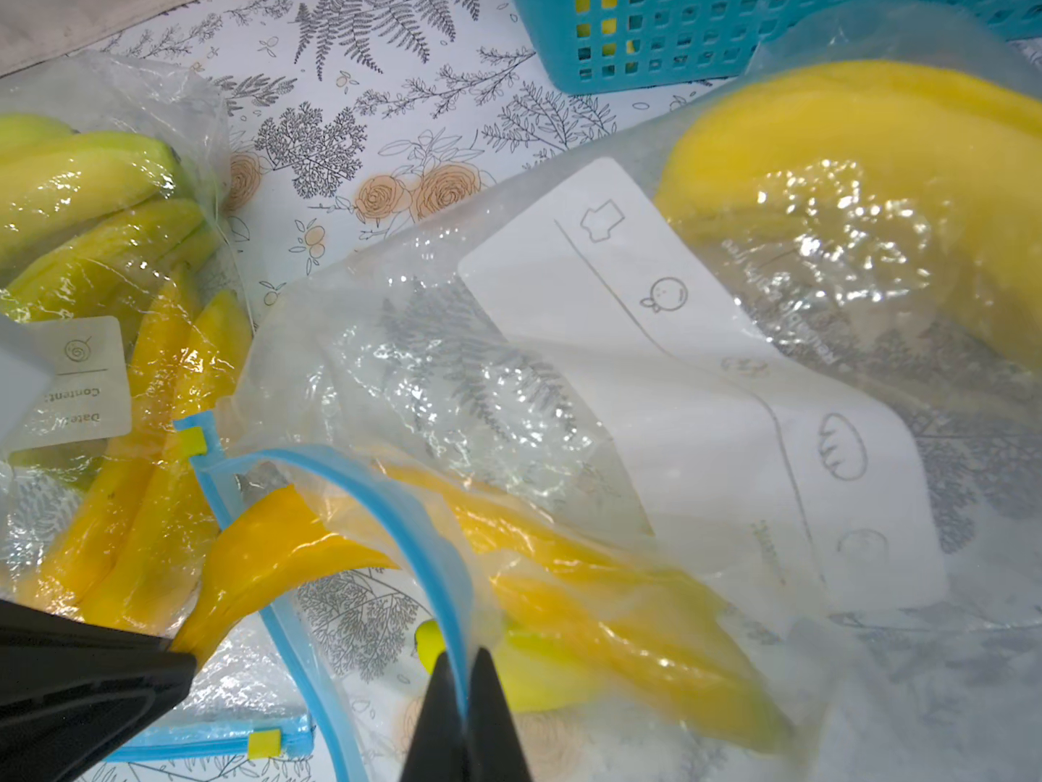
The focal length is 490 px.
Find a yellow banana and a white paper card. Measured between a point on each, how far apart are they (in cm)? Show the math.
Yellow banana: pixel (142, 596), depth ≈ 21.6 cm
White paper card: pixel (84, 405), depth ≈ 21.5 cm
Difference across the image ≈ 8.3 cm
Depth difference = 21.6 - 21.5 = 0.1 cm
Straight-line distance = √(difference across the image² + depth difference²) = √(8.3² + 0.1²) = 8.3 cm
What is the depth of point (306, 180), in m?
0.30
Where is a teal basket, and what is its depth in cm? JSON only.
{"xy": [630, 25], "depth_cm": 22.5}
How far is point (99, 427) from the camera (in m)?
0.21
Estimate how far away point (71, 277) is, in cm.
23.1
